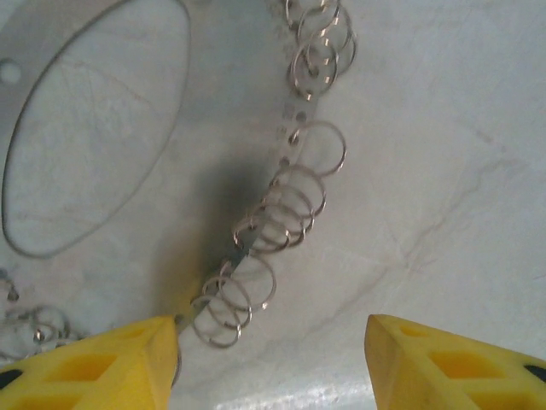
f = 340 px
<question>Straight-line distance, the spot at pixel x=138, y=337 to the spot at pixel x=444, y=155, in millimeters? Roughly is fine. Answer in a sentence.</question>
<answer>It comes to 141 millimeters.</answer>
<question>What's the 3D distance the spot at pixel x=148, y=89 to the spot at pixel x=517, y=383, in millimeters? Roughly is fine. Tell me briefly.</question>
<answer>approx 139 millimeters</answer>
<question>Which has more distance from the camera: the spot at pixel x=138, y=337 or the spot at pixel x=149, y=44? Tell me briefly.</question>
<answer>The spot at pixel x=149, y=44, by depth.</answer>
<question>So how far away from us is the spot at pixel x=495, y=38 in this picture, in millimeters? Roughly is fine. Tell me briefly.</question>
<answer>Estimated at 149 millimeters.</answer>
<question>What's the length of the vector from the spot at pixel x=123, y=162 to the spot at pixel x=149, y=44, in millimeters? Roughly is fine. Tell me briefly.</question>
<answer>approx 47 millimeters</answer>
